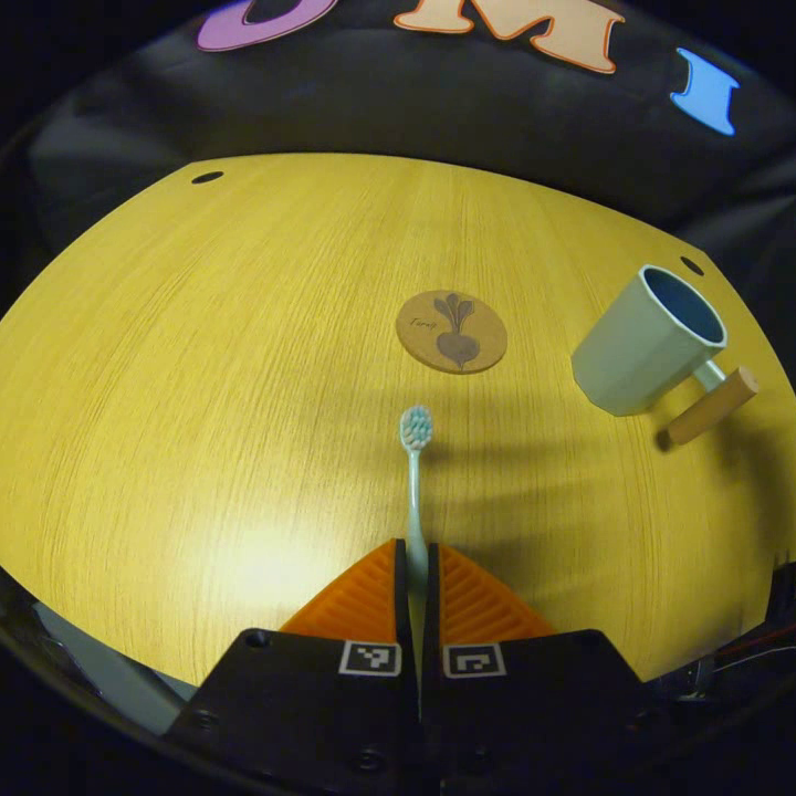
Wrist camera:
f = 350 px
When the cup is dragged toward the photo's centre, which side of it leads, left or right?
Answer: Left
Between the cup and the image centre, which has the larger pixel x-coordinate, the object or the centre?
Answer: The object
